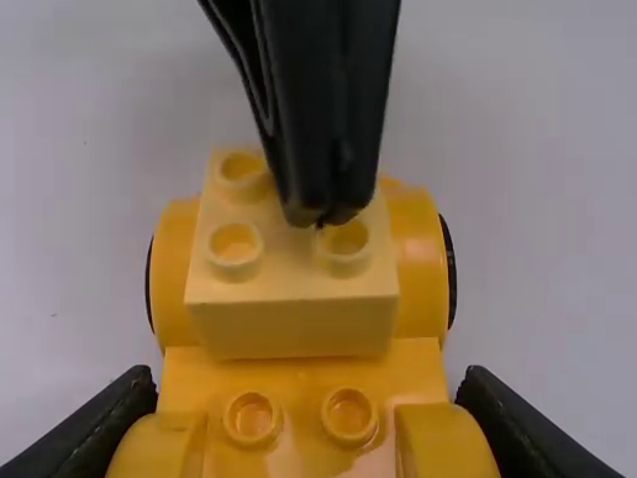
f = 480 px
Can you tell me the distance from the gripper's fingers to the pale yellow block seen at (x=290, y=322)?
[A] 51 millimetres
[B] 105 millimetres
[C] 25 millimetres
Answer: [C]
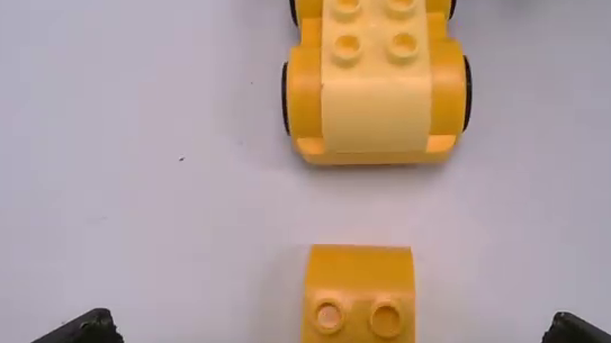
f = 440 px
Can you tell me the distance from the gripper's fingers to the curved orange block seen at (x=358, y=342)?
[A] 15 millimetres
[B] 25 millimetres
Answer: [B]
